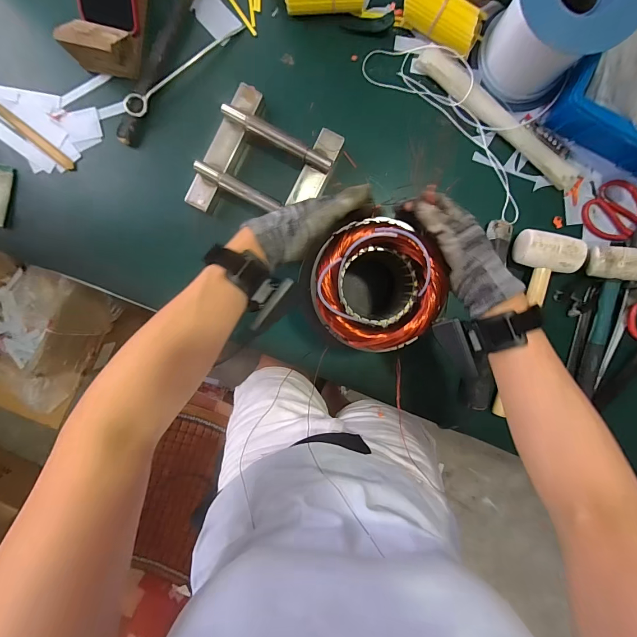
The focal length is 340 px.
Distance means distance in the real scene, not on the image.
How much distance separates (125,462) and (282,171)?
484 mm

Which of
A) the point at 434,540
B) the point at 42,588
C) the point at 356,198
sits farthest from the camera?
the point at 356,198

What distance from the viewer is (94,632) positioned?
0.580ft

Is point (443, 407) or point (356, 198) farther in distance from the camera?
point (443, 407)

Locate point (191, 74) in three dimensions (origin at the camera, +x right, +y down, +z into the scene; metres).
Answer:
(-0.193, -0.370, 0.517)

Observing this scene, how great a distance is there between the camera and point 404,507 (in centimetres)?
35.2

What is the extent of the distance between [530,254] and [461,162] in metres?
0.178

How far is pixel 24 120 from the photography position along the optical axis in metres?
0.525

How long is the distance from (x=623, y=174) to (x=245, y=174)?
588 millimetres

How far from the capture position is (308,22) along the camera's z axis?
51.2 centimetres

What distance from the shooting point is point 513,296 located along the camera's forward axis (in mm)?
326

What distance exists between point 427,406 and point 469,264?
0.314 m

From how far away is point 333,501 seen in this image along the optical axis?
1.079ft

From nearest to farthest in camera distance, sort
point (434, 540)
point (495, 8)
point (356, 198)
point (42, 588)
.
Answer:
1. point (42, 588)
2. point (434, 540)
3. point (356, 198)
4. point (495, 8)

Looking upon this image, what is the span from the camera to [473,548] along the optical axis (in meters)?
1.299

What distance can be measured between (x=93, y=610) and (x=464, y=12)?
72.4cm

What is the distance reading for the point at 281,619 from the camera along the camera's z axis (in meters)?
0.189

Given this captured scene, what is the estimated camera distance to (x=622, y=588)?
224mm

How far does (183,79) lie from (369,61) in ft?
0.937

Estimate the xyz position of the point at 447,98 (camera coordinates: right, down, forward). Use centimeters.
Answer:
(19.7, -33.8, 52.2)

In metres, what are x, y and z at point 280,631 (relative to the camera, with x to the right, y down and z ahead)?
(-0.020, 0.168, 0.183)

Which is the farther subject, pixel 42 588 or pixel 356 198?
pixel 356 198

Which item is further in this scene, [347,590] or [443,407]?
[443,407]
